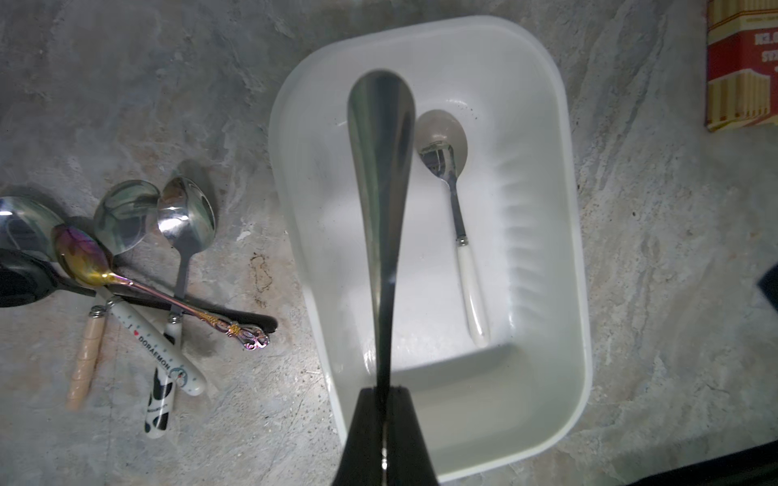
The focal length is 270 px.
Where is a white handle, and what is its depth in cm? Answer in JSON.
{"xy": [471, 289], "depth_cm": 22.4}
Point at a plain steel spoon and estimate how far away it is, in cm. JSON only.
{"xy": [441, 139], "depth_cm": 21.2}
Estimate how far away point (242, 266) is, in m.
0.218
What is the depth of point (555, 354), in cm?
22.3
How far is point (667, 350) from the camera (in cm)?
24.6
